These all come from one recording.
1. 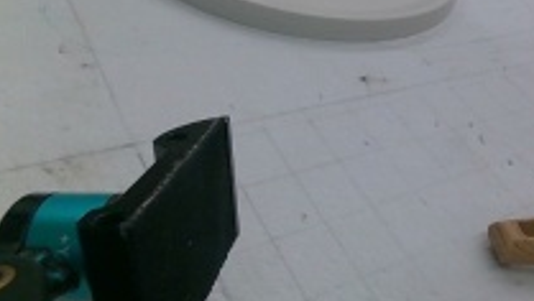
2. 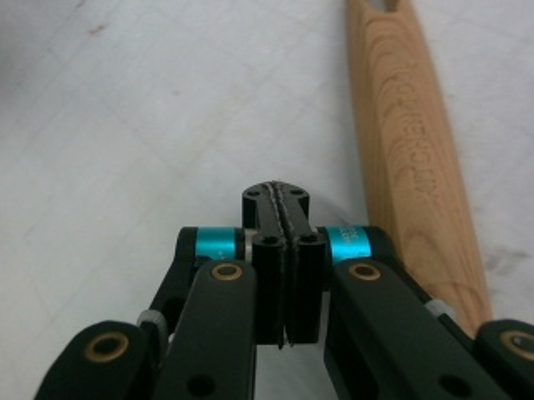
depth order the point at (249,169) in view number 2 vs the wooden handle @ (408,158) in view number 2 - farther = point at (249,169) in view number 2
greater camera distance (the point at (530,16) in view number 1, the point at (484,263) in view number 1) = point at (530,16) in view number 1
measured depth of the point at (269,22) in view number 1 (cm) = 27
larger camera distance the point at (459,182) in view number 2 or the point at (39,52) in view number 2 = point at (39,52) in view number 2
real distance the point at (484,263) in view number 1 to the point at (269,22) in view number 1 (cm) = 15
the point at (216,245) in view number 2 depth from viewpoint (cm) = 8
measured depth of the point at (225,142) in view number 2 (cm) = 13
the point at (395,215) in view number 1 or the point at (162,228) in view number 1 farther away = point at (395,215) in view number 1
